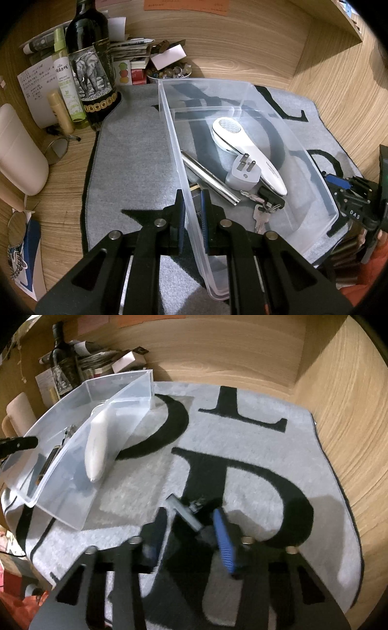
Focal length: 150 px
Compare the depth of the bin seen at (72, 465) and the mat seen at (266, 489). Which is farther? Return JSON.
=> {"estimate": "mat"}
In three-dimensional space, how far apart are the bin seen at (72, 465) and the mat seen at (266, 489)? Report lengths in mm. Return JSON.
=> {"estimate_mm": 199}
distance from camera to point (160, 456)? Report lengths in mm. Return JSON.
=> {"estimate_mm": 184}
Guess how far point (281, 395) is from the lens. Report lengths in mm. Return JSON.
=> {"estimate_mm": 346}
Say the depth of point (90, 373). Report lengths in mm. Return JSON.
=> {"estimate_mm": 270}
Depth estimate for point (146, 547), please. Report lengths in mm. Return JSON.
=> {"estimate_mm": 71}
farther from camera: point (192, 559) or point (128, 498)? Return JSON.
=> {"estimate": "point (128, 498)"}
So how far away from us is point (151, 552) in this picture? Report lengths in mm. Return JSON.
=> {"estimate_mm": 69}
